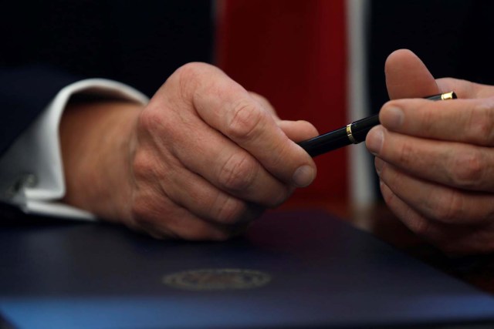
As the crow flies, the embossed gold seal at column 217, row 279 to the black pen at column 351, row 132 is 11.1 centimeters.
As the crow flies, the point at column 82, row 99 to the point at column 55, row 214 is 11.6 centimeters.
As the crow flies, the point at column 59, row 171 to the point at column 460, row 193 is 28.7 centimeters.
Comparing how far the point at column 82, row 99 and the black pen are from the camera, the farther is the point at column 82, row 99.
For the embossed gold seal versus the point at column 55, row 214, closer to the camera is the embossed gold seal.
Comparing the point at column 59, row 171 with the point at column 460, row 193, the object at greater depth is the point at column 59, row 171.
